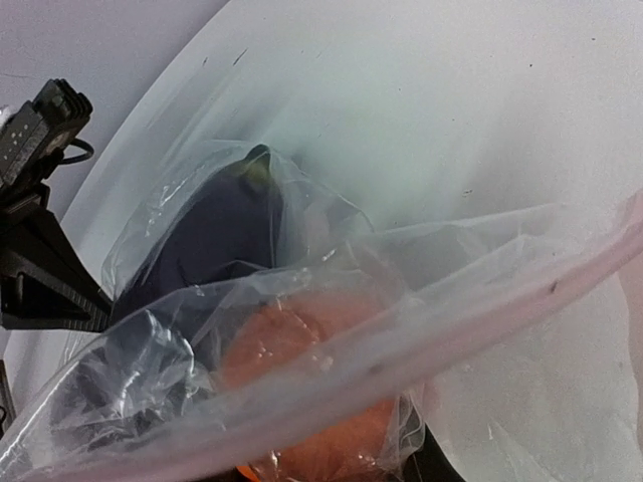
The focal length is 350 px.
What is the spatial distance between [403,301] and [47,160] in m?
0.192

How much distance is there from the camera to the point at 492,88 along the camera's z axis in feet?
0.597

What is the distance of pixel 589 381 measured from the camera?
0.359 feet

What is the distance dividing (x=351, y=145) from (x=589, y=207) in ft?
0.474

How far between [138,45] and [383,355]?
0.462 metres

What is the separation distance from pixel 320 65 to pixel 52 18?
0.337m

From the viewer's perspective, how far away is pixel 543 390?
11.9cm

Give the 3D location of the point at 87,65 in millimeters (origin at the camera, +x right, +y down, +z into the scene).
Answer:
(-283, -220, 329)

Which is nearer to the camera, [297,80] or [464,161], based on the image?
[464,161]

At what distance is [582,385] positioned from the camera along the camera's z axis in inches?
4.35

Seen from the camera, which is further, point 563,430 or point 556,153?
point 556,153

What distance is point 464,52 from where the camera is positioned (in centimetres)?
20.1

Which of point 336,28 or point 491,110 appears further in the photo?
point 336,28

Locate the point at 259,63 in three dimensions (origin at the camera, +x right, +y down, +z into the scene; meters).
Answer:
(-0.052, -0.169, 0.296)

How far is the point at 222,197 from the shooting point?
7.74 inches

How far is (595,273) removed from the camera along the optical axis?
0.407 feet

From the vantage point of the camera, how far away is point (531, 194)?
15.1 cm

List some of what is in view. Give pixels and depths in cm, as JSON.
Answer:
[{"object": "zip strip", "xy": [472, 321], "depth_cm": 14.5}]
